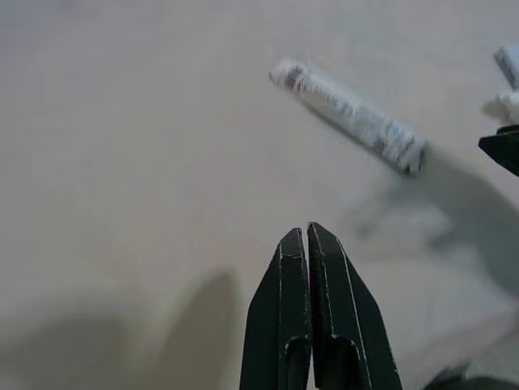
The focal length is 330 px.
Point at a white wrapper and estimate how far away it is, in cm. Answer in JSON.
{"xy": [321, 93], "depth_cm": 24.5}
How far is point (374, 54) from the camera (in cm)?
30.2
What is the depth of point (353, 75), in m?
0.28
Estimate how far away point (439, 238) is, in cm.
20.6
